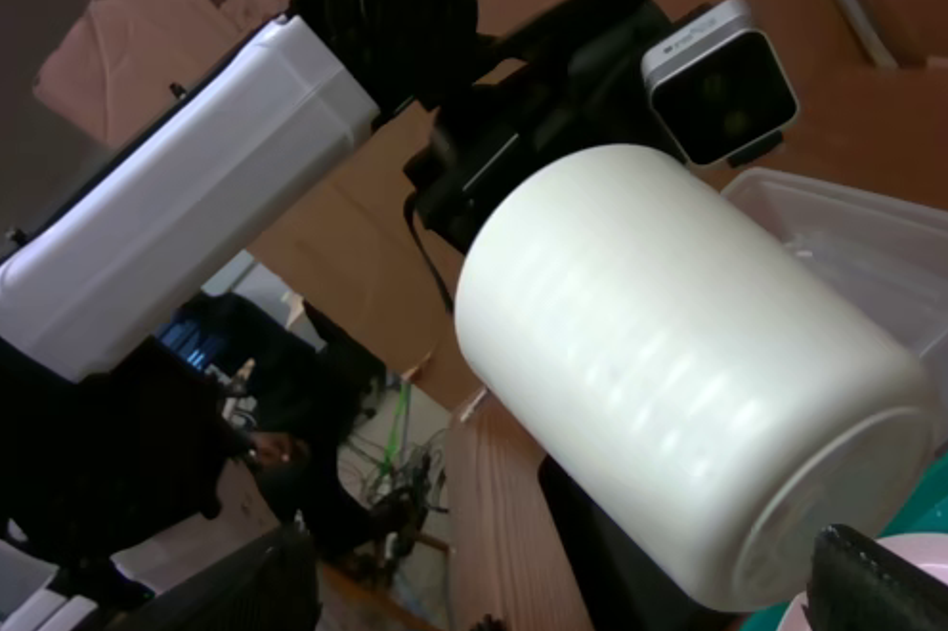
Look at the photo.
> Report the depth value at the cup @ (683,371). Measure in centimeters. Leave out the unit.
10.3
> How far must the arm move sideways so the gripper is aligned with the cup @ (683,371), in centimeters? Leave out the unit. Use signs: + is right.
+2.0
> how much up/down does the arm need to go, in the end effector's frame, to face the cup @ (683,371) straight on
Measure in centimeters. Leave out the unit. Count up as positive.
+2.2
